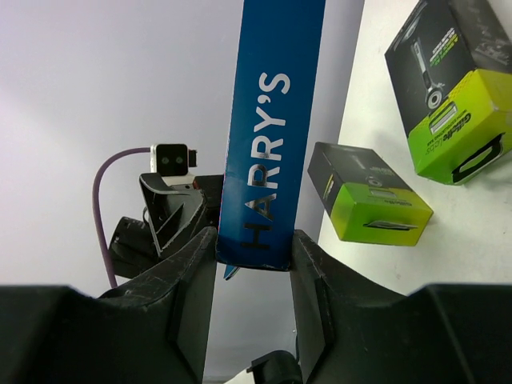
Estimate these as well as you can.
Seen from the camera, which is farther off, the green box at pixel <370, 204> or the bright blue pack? Looks like the green box.
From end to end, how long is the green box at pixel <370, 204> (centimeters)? It comes to about 19.2 centimeters.
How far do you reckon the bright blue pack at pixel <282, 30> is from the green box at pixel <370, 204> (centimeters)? About 26.5 centimeters, straight-line.
